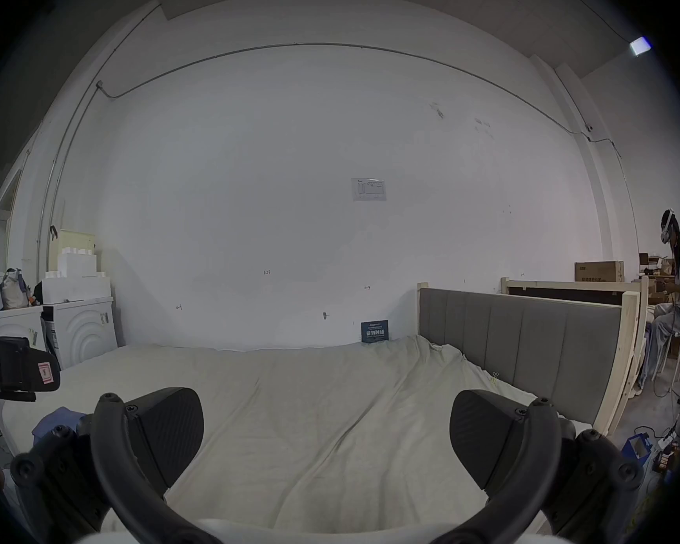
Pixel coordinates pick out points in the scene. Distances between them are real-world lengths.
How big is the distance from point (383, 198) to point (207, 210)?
1.156 m

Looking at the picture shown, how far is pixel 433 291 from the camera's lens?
3.717 ft

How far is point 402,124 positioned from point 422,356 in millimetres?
1633

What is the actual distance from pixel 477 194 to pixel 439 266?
2.394 feet

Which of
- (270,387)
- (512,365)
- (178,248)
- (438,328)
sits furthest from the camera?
(178,248)

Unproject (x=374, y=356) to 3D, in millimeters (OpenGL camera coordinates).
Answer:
(172, -405, -1018)

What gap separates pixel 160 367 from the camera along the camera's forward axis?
0.770 meters

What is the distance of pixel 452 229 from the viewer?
1.472 metres

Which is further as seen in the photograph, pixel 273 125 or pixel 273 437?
pixel 273 125

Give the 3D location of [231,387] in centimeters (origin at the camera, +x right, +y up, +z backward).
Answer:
(-40.5, -42.9, -69.4)

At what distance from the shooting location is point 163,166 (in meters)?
1.196

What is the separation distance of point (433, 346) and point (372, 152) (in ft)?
4.229

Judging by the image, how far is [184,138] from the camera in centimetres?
121.9

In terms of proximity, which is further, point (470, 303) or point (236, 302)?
point (236, 302)

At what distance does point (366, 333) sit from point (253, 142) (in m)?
1.492

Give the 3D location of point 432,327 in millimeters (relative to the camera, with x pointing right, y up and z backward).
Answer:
(496, -290, -1107)

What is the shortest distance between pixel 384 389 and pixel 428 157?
1588 millimetres

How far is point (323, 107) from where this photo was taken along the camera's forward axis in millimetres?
1377

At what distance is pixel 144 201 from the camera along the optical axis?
1174mm

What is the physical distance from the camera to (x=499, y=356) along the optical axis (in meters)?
0.592

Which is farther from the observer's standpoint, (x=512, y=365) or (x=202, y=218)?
(x=202, y=218)

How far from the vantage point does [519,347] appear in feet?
1.677

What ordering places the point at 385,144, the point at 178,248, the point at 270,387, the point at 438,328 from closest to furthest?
1. the point at 270,387
2. the point at 438,328
3. the point at 178,248
4. the point at 385,144
